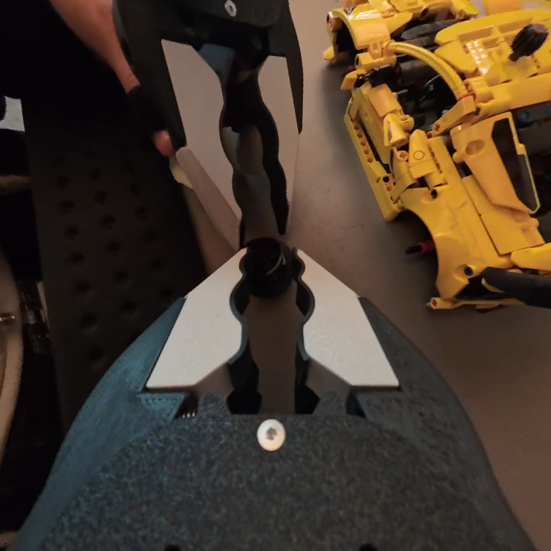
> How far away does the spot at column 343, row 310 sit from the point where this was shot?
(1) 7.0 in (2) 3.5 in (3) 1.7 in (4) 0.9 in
2
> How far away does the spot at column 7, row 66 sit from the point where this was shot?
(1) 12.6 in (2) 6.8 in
2
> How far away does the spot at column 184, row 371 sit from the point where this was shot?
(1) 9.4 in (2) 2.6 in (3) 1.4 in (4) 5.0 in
2
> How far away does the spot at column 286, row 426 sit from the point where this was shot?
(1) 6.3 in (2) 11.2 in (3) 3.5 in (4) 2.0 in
4
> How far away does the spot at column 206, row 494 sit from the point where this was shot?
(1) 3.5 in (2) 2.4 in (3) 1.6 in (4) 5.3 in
3
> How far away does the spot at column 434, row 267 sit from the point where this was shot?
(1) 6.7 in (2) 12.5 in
1
